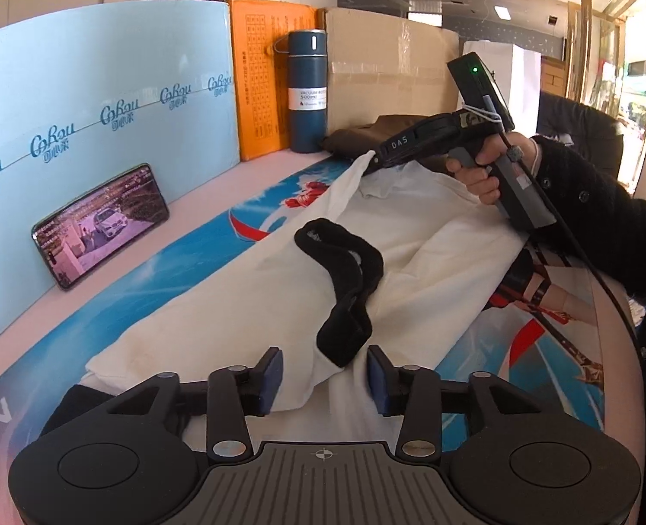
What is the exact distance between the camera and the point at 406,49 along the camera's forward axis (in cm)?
61.2

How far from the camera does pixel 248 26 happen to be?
421 mm

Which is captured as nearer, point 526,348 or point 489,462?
point 489,462

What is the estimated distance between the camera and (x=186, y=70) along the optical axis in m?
0.36

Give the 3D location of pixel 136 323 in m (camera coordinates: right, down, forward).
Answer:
(-0.128, 0.041, 0.194)

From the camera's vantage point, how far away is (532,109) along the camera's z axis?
644 mm

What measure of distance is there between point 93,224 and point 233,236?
162 mm

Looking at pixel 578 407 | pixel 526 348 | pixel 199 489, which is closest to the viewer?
pixel 199 489

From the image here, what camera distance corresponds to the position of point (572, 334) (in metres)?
0.18

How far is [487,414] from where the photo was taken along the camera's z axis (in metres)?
0.07

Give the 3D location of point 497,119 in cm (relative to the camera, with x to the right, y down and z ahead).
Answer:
(14.7, -12.3, 22.8)

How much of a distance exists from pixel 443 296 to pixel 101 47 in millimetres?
418

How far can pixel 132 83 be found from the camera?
0.29 meters

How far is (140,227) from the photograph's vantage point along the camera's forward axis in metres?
0.33

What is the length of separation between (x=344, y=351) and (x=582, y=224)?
0.28 metres

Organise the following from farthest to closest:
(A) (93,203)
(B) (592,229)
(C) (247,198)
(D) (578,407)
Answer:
(C) (247,198), (A) (93,203), (B) (592,229), (D) (578,407)

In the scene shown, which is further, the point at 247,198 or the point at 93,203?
the point at 247,198

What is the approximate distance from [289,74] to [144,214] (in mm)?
342

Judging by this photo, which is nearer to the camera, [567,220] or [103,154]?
[567,220]

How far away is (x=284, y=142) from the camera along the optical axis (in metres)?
0.58

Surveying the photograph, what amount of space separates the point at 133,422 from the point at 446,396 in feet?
0.29

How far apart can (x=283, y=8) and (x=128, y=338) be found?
580 millimetres

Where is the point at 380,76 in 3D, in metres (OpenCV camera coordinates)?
(0.124, -0.407, 0.615)
